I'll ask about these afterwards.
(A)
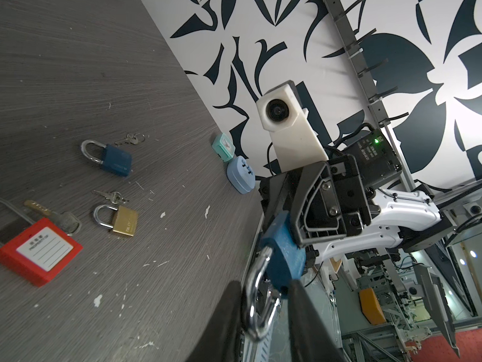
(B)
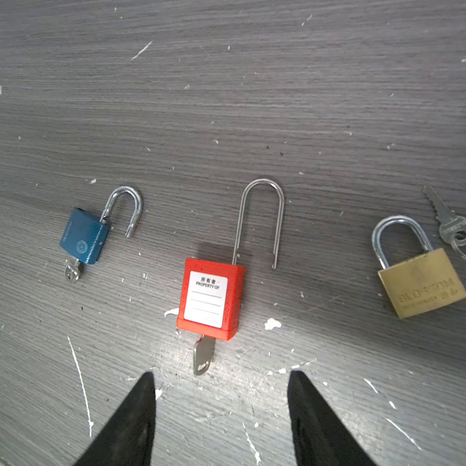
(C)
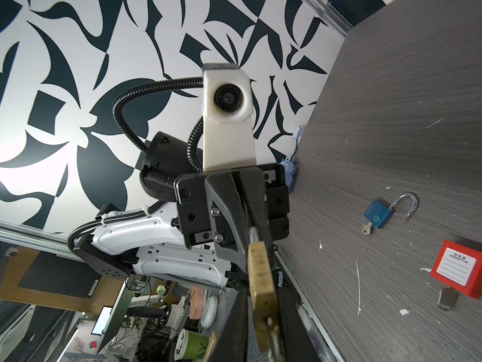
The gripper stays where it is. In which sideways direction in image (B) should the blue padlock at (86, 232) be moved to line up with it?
Right

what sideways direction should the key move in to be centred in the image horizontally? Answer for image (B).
Left

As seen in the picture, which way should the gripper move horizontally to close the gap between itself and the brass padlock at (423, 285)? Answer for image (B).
Right

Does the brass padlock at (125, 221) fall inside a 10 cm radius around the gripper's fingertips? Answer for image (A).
No

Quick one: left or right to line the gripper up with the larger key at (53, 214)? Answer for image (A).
Left

